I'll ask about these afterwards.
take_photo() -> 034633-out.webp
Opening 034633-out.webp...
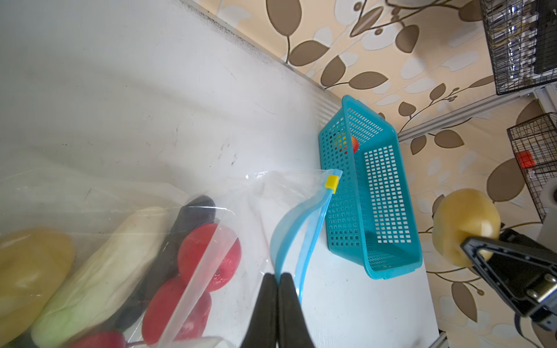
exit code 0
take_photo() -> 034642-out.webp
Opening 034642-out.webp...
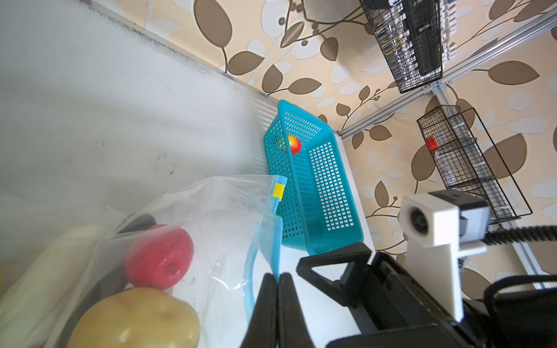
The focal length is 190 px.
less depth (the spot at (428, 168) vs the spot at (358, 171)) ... The spot at (428, 168).
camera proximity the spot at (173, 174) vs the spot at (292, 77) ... The spot at (173, 174).
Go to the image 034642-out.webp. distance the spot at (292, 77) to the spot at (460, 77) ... 65.6 cm.
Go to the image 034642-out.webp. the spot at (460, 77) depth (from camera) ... 72.6 cm.
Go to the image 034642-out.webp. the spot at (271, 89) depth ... 64.4 cm.
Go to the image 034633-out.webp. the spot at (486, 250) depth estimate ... 20.0 cm.
